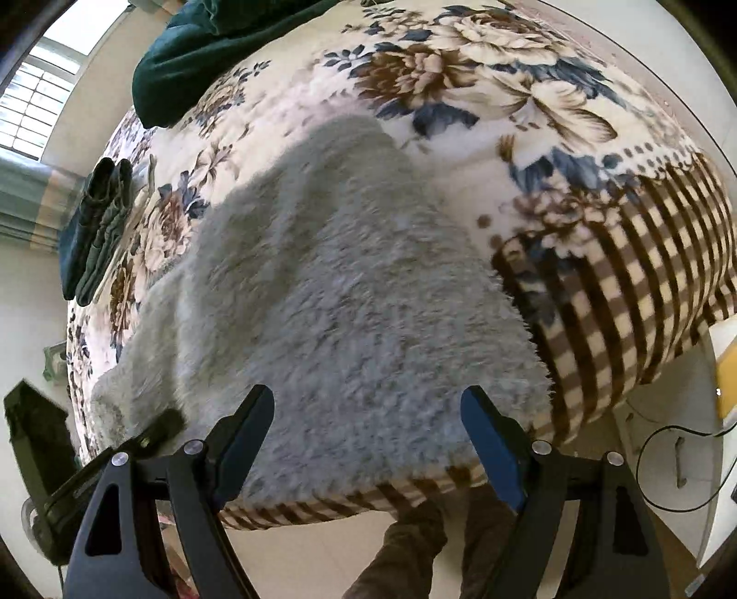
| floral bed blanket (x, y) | (483, 92) |
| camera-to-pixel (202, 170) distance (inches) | 14 |
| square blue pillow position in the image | Not in the image. |
